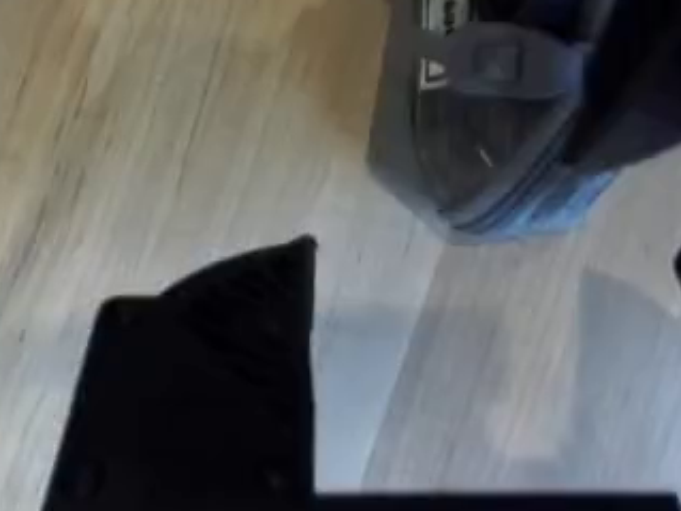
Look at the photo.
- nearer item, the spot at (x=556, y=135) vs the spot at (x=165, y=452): spot at (x=165, y=452)
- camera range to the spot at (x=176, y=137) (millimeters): 266
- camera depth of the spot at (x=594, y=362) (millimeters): 265
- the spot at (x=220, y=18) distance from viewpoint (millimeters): 272
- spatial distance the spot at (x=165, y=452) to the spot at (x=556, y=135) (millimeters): 118
